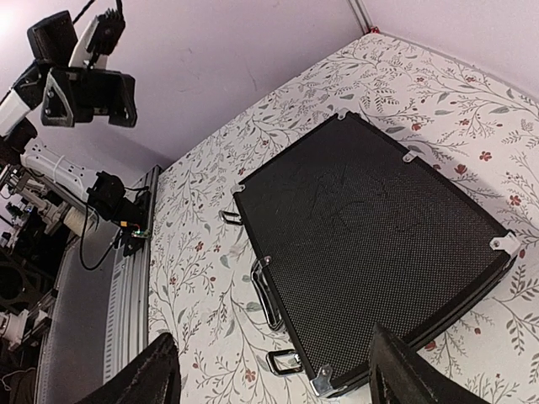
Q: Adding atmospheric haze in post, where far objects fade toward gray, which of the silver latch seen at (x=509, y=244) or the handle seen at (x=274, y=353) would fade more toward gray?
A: The handle
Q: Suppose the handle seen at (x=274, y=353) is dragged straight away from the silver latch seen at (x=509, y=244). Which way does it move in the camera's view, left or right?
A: Left
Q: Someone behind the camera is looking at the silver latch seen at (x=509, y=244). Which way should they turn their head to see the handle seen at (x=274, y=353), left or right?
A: Left
